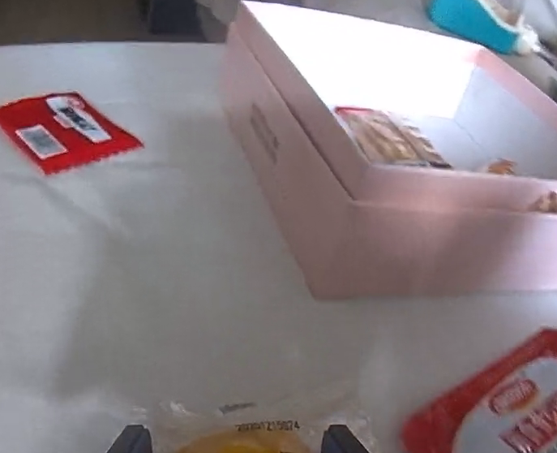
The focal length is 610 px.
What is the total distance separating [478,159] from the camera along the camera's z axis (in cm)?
42.4

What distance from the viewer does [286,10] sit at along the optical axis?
0.374 meters

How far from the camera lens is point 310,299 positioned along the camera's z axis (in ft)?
0.843

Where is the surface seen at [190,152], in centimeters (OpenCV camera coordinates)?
(-4.7, -4.1, 32.8)

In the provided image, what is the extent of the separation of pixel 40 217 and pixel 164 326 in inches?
3.25

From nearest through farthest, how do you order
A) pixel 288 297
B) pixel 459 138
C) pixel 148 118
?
pixel 288 297
pixel 148 118
pixel 459 138

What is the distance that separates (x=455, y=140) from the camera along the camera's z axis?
43.7cm

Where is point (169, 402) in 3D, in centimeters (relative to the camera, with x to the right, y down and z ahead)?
(-3.6, 5.9, 19.7)

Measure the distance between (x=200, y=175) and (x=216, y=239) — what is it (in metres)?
0.051

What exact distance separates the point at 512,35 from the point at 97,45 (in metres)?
0.846

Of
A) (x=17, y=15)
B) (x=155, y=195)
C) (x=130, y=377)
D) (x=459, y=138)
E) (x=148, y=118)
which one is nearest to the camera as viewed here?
(x=130, y=377)

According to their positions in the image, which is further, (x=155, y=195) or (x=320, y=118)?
(x=155, y=195)

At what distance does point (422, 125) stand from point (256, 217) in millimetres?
200

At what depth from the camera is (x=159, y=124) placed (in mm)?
346

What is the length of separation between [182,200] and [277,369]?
0.351ft

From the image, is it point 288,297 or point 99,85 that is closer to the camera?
point 288,297

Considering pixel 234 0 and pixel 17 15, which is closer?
pixel 234 0

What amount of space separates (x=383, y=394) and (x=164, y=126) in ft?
0.664

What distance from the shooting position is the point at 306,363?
0.227 meters

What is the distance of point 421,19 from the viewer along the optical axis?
1.043m

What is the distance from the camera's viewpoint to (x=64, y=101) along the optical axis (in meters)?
0.336

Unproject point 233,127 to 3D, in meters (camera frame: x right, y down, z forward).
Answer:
(-0.026, -0.060, 0.360)

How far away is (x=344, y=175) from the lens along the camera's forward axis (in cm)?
23.9
